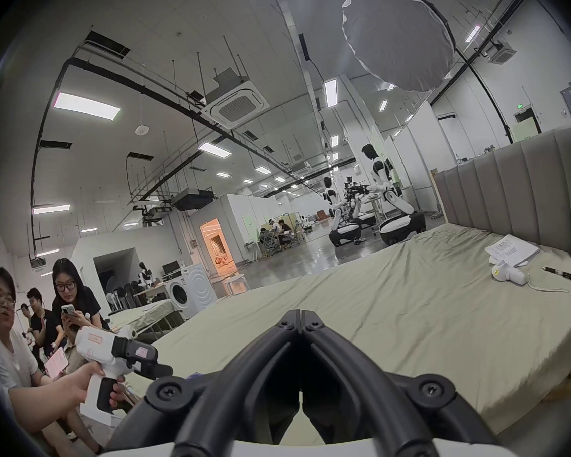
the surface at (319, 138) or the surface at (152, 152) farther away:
The surface at (319, 138)
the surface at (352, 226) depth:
4.07 m
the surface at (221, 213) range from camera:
8.13 m
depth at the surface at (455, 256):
0.57 m
